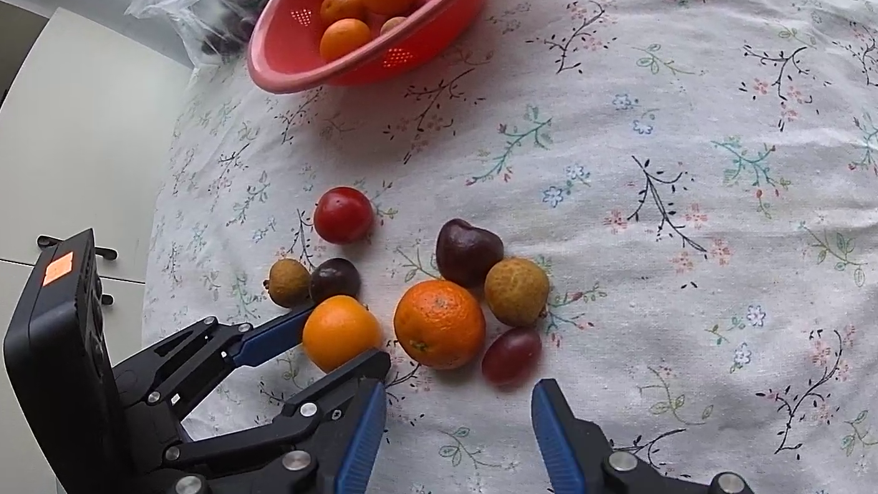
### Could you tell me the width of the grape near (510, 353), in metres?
0.02 m

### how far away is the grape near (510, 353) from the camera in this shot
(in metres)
0.15 m

